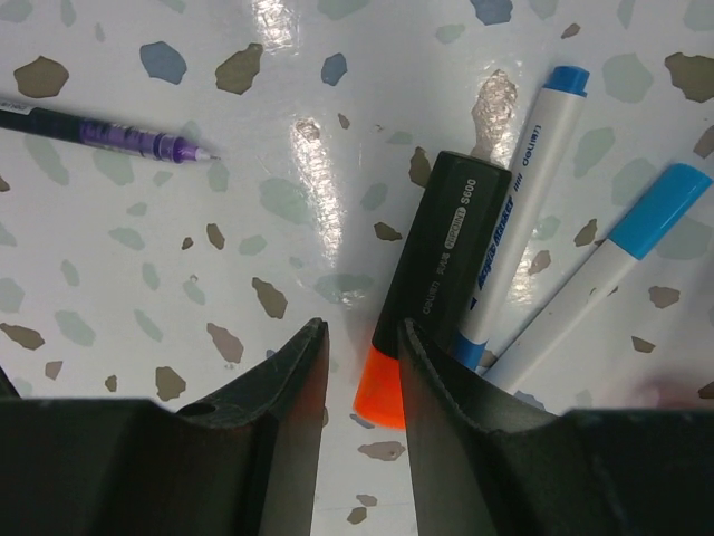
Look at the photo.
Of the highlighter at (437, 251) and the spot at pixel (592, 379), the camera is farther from the spot at pixel (592, 379).
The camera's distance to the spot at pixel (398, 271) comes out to 15 cm.
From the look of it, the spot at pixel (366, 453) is 20 cm from the camera.
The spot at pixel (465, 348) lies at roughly 16 cm from the camera.
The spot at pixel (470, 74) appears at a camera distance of 13 cm.
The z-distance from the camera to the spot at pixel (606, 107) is 13 cm.
